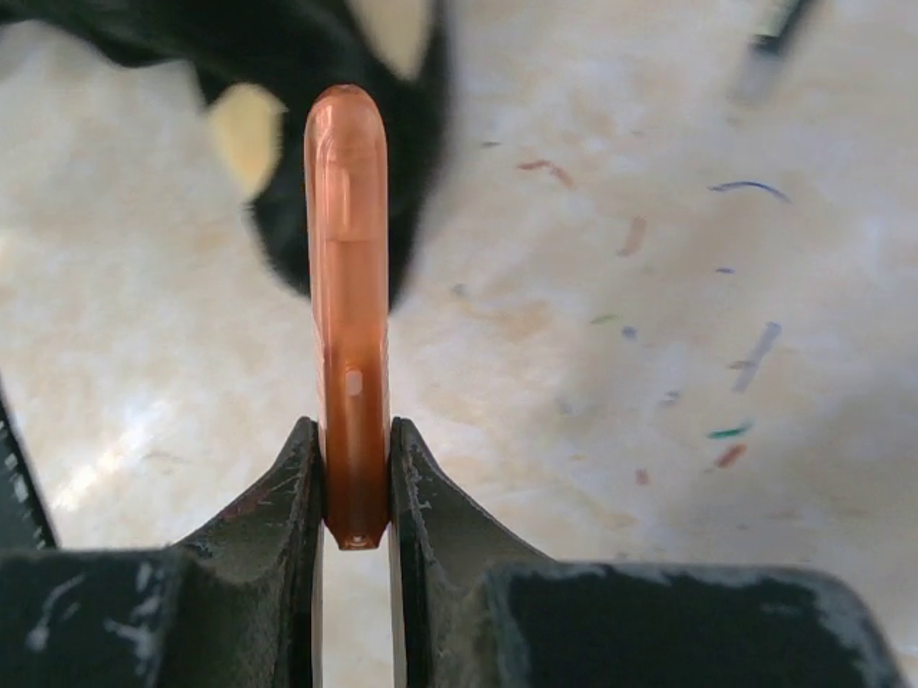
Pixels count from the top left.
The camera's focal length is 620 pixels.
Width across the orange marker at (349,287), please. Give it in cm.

Roughly 1.3 cm.

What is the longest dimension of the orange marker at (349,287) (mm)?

Somewhere around 88 mm.

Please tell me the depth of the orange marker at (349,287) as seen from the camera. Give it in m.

Depth: 0.104 m.

